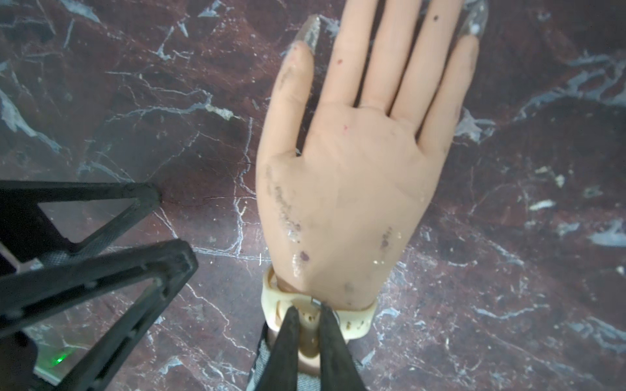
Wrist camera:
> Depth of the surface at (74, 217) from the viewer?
About 194 millimetres.
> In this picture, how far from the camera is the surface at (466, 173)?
About 124 millimetres.
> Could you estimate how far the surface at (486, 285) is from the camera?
About 133 millimetres.
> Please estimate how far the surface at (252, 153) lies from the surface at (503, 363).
About 205 millimetres.
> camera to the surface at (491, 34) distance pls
About 111 millimetres.
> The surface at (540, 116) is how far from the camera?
About 113 millimetres.
